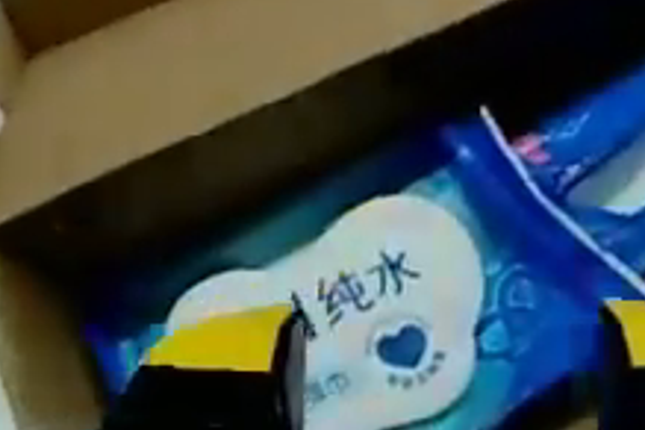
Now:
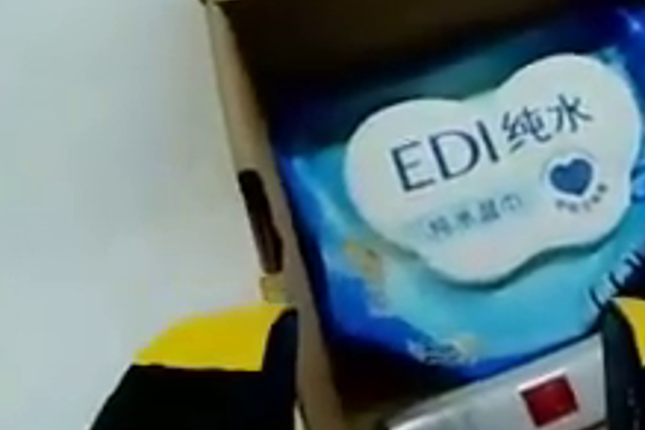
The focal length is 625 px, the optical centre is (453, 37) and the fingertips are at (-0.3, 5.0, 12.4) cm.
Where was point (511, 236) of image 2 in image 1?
[342, 416]
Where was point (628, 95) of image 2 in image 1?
[464, 235]
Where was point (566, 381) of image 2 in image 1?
out of view
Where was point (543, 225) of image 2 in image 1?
[376, 404]
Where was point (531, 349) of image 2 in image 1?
out of view
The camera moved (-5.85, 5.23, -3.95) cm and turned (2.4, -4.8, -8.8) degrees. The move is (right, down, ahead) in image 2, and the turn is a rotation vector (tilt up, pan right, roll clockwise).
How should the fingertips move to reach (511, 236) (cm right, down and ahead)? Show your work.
Same point in image 1: (342, 416)
Lens distortion: too large to triangulate
Depth ≈ 20.5 cm
Right of the camera ≈ 2.0 cm
Down from the camera ≈ 6.8 cm
From the fingertips = (right, down, depth) - fingertips = (2.0, 6.8, 20.5) - (-0.3, 5.0, 12.4) = (2.3, 1.8, 8.1) cm
Between the fingers? no
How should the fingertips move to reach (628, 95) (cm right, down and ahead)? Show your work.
Same point in image 1: (464, 235)
Lens distortion: small
With the camera's turn undone = (464, 235) rotated by (-2.4, 4.8, 8.8) degrees = (484, 268)
Shift in y = 268 - 95 = 173 px
Pixels from centre = 268 - 37 = 231 px
Depth = (focal length · move down - pixels from centre · move ahead) / shift = (625 · 5.23 - 231 · (-3.95)) / 173 = (3268.75 - (-912.45)) / 173 = 4181.2 / 173 = 24.2 cm
Right of the camera ≈ 7.0 cm
Down from the camera ≈ 2.3 cm
From the fingertips = (right, down, depth) - fingertips = (7.0, 2.3, 24.2) - (-0.3, 5.0, 12.4) = (7.3, -2.7, 11.8) cm
Between the fingers? no
